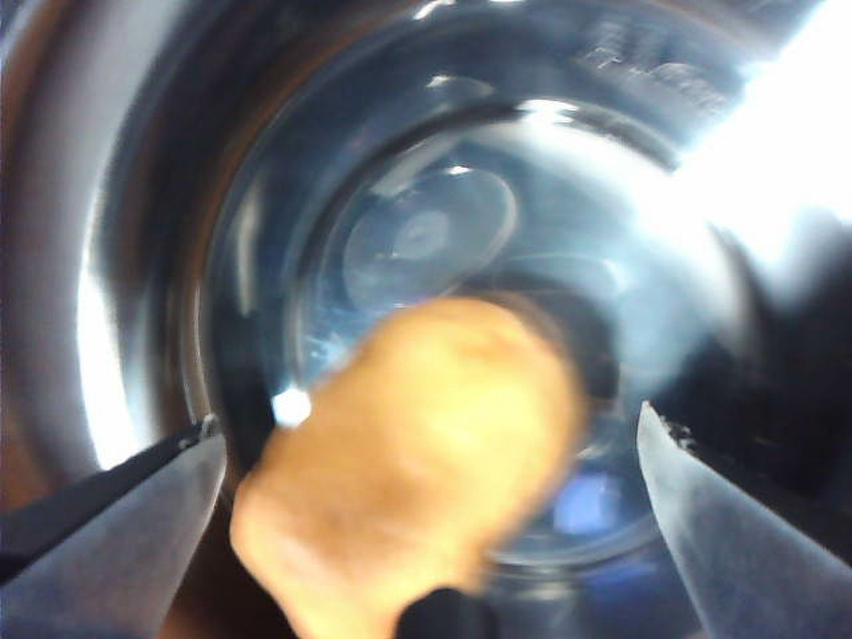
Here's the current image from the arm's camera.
Input: How far is the orange-brown potato laterally from where the fingertips are?
Output: Just about 5 millimeters to the left.
